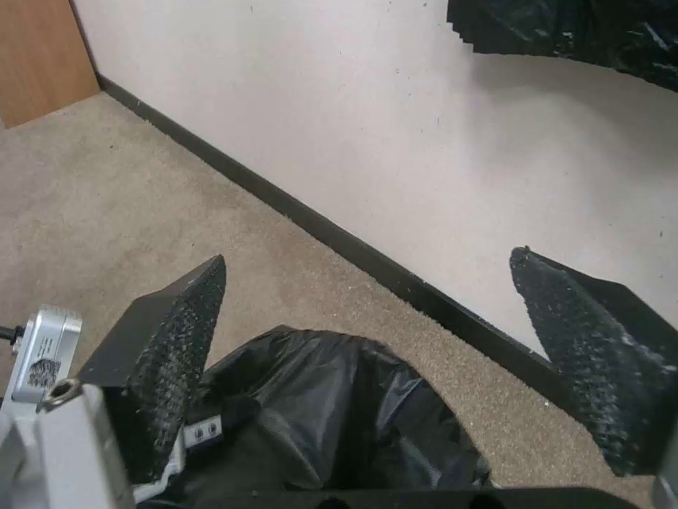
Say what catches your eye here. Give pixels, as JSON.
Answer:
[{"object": "trash bag", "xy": [332, 423]}]

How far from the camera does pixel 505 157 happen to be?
1.570 ft

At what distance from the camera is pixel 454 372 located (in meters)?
0.62

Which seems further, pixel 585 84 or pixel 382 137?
pixel 382 137

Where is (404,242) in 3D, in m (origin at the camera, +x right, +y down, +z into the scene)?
(0.123, -0.017, 0.665)

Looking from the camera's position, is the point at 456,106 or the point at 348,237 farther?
the point at 348,237

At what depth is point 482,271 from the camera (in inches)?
22.75

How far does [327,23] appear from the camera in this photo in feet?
1.89

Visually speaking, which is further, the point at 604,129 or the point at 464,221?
the point at 464,221

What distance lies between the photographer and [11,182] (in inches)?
38.12

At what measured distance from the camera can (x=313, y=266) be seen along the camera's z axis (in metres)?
0.78

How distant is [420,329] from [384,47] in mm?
385

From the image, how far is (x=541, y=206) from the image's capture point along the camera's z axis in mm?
475

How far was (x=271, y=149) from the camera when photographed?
0.81 metres

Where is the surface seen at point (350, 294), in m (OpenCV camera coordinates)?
(0.023, 0.063, 0.731)

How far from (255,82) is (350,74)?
263mm

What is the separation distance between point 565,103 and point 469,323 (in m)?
0.32

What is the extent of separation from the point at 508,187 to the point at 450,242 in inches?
5.06
